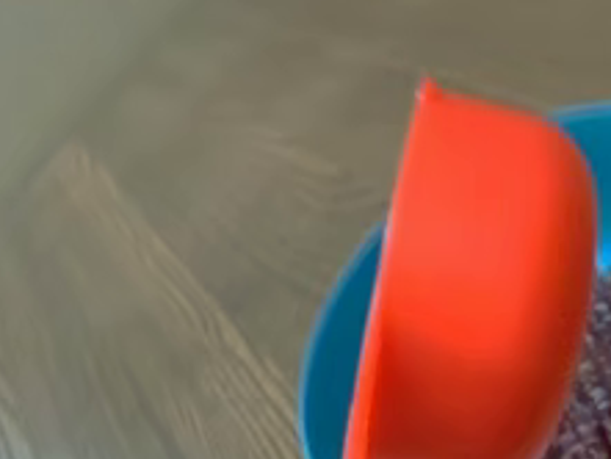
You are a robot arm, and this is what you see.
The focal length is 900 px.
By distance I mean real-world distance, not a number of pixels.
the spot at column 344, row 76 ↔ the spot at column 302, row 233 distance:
16.6 centimeters
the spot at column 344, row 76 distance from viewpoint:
69.8 centimeters
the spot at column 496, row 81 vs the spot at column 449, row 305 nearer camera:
the spot at column 449, row 305
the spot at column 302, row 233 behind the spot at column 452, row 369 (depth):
47.9 centimeters
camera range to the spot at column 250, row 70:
81.9 centimeters
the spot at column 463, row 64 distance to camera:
60.2 centimeters
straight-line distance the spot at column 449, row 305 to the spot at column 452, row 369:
0.8 centimeters
